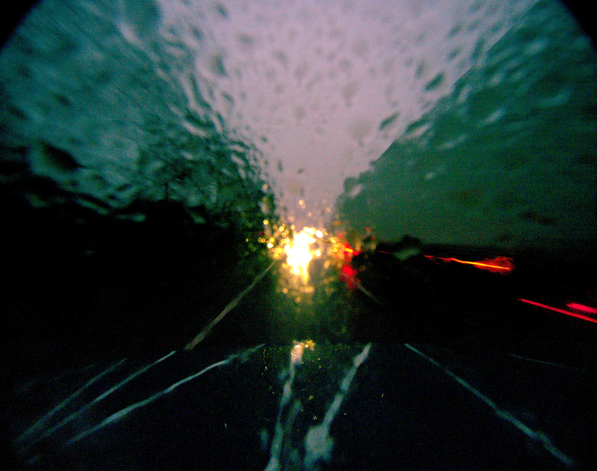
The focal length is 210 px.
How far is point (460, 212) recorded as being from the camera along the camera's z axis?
3.22 metres

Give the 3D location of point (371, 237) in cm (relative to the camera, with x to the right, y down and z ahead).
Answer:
(246, -2, 718)

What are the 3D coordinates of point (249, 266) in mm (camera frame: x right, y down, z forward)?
(-3252, 1857, 13490)

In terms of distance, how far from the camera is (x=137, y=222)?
12225mm

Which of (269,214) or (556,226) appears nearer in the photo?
(556,226)

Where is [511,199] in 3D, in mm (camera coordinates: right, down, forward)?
(2476, -448, 2452)

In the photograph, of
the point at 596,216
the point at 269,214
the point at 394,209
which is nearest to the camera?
the point at 596,216

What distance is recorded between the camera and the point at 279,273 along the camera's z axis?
9.77 m

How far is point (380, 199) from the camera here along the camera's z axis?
6451 millimetres

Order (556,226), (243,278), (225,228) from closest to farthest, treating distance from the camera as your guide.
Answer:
1. (556,226)
2. (243,278)
3. (225,228)

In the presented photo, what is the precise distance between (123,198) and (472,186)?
13714mm

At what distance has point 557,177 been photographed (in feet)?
6.58

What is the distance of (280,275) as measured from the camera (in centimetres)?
912

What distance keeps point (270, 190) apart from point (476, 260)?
150ft

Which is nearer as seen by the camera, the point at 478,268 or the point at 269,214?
the point at 478,268

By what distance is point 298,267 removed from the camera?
36.3 feet

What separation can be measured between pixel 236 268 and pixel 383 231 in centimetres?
972

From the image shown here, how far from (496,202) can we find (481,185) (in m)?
0.33

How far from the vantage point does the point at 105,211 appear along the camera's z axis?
10.2 metres

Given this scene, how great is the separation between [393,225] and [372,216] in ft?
5.40

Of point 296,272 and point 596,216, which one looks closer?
point 596,216

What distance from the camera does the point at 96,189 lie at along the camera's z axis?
8.52 m

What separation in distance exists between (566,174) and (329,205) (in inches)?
87.3
